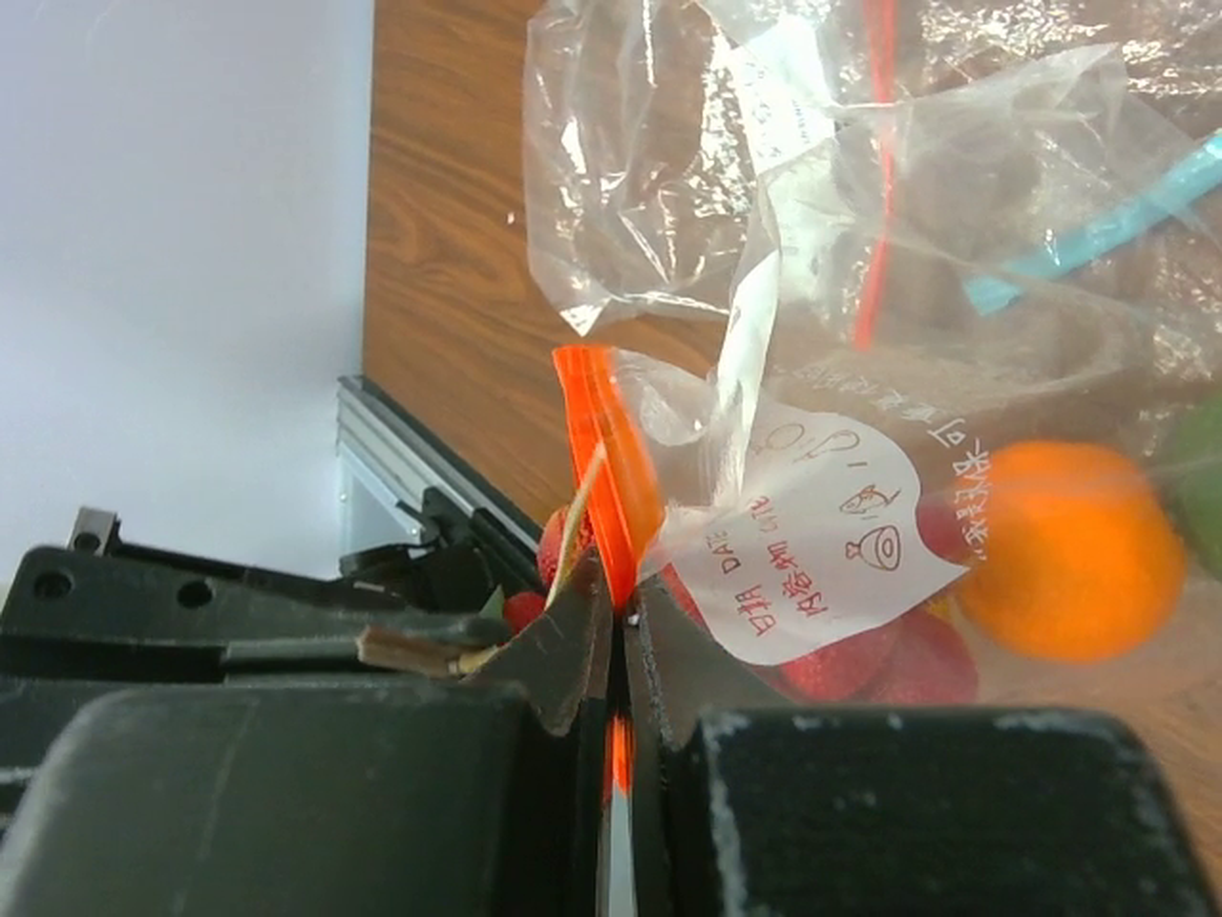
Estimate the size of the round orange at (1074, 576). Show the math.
True size ≈ 7.7 cm
Edges: (1055, 659), (1104, 447)
Apparent size = √((1104 − 1055)² + (659 − 447)²) = 218 px
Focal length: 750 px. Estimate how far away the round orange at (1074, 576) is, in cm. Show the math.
Depth = focal length × true size / apparent size = 750 × 7.7 / 218 = 26.5 cm
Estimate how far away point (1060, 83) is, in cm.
25.9
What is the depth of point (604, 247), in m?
0.451
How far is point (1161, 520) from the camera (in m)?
0.256
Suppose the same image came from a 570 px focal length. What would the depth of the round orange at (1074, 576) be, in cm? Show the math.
Depth = focal length × true size / apparent size = 570 × 7.7 / 218 = 20.1 cm
